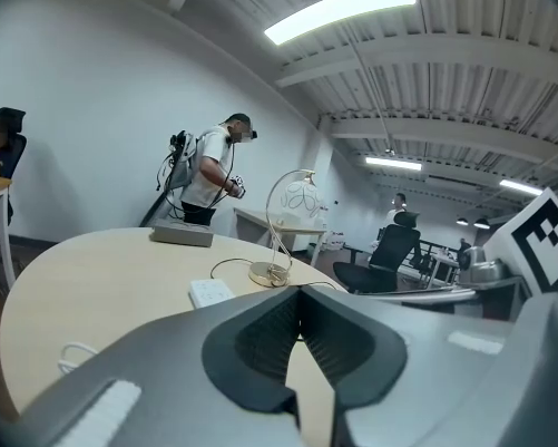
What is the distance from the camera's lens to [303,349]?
0.920 feet

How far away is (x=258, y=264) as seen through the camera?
1.929 feet

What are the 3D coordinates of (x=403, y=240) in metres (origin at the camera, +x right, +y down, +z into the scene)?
(1.002, 0.156, 1.143)

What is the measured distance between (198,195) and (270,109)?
150.9 cm

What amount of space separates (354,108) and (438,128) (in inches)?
50.78

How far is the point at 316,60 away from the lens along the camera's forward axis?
1297 millimetres

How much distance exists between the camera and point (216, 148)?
97.3 centimetres

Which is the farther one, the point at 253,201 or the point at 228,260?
the point at 253,201

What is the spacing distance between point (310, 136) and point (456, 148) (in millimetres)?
2726

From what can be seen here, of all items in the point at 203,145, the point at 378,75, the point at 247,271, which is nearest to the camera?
the point at 247,271

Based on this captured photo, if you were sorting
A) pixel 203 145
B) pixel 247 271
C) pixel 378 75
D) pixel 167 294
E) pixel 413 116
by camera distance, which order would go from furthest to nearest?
1. pixel 413 116
2. pixel 378 75
3. pixel 203 145
4. pixel 247 271
5. pixel 167 294

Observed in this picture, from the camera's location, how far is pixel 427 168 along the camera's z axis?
2.734m

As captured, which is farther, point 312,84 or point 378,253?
point 312,84

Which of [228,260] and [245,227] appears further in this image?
[245,227]

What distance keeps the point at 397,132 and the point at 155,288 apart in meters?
2.927

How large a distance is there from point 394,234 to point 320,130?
2.064 m

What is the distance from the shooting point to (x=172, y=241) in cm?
57.2

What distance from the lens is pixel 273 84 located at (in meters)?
1.704

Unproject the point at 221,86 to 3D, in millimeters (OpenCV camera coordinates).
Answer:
(-637, -1369, 1378)

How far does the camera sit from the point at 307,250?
3.138m

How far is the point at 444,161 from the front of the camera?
2355mm

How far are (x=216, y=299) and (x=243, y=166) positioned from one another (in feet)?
5.837

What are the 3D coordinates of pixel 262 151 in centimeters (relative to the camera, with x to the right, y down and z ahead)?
(-22.5, -90.1, 199.6)
